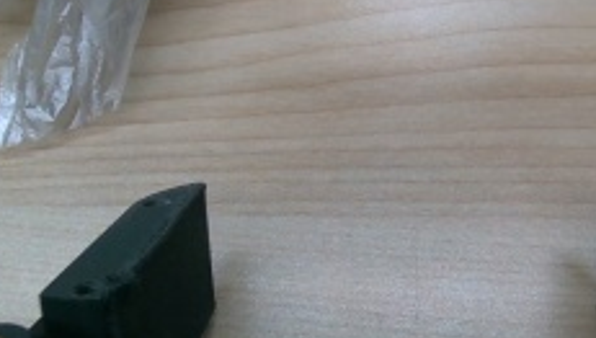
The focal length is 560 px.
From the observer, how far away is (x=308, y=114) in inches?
5.00

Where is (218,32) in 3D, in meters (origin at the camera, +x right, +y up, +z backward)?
(-0.019, 0.034, -0.142)

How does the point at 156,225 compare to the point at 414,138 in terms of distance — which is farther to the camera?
the point at 414,138

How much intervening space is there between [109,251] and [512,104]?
0.092 meters

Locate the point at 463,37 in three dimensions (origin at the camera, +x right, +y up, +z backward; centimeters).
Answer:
(4.1, 3.2, -13.5)

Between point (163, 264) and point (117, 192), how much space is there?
5.1cm

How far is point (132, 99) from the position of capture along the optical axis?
0.134 metres

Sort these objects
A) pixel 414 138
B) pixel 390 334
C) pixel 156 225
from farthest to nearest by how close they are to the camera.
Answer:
pixel 414 138 > pixel 390 334 > pixel 156 225

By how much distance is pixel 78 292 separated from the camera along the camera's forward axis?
6.5 centimetres

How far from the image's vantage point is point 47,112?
132mm

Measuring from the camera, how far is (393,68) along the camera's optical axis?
0.132 meters

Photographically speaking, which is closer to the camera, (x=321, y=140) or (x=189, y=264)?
(x=189, y=264)

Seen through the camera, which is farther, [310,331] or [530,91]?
[530,91]

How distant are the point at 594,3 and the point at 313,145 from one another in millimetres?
83

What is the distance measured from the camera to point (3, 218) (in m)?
0.121

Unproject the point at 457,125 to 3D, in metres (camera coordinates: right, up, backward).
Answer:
(0.036, 0.010, -0.122)

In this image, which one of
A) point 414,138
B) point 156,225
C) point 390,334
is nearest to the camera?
point 156,225

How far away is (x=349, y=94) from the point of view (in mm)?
129

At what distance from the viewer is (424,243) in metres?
0.109

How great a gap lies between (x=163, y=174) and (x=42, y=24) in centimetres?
4.2

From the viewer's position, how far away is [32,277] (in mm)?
114

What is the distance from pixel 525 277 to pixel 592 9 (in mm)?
77
